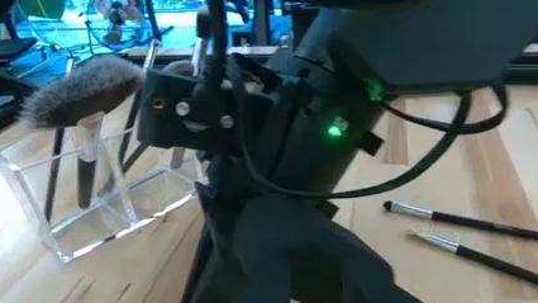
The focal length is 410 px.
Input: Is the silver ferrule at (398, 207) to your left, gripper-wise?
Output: Nope.
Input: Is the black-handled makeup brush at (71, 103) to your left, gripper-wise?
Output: Yep.
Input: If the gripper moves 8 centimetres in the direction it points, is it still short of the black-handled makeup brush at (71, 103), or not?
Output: Yep.
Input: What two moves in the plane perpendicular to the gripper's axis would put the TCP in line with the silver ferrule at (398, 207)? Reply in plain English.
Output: The sideways and vertical offset from the gripper's axis to the silver ferrule at (398, 207) is 8.1 centimetres to the right and 5.3 centimetres down.
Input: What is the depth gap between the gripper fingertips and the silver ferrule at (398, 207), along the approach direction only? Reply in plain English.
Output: In the gripper's forward direction, the gap from the tips to the silver ferrule at (398, 207) measures 21.0 centimetres.
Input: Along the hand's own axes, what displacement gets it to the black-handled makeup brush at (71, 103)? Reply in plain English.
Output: The hand-frame displacement from the fingertips to the black-handled makeup brush at (71, 103) is 13.3 centimetres to the left, 3.3 centimetres up and 14.8 centimetres forward.
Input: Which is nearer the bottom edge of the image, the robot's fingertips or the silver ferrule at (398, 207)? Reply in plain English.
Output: The robot's fingertips are nearer the bottom of the image than the silver ferrule at (398, 207).
